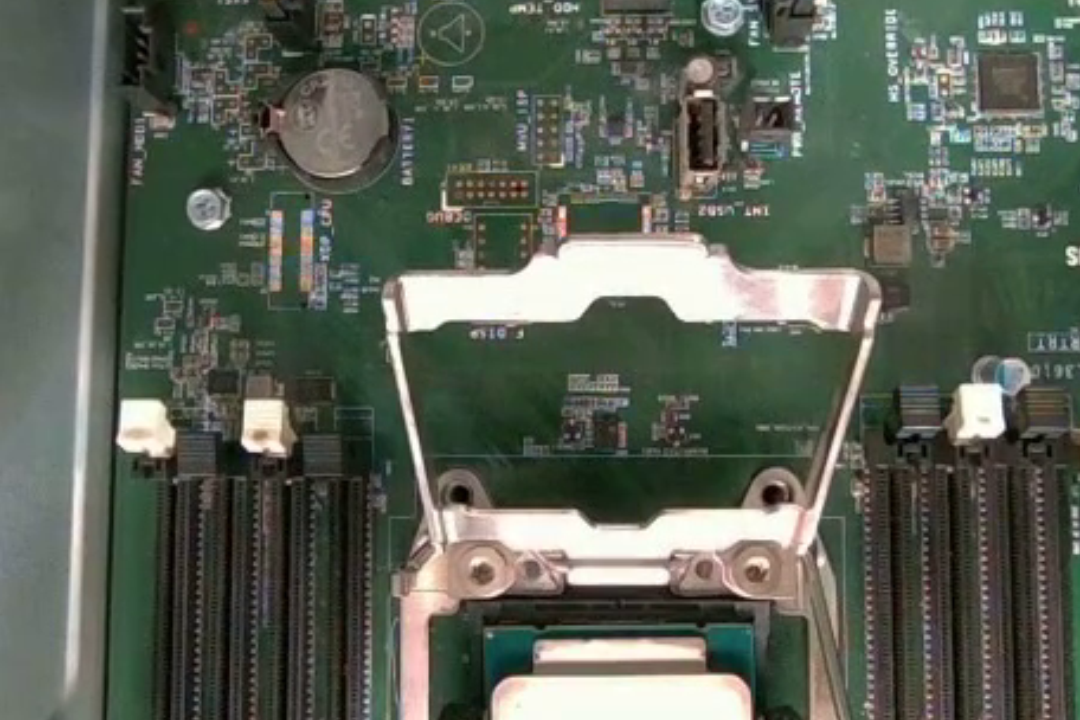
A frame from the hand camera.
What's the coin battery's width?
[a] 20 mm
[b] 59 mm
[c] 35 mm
a
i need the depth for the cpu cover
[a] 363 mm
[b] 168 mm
b
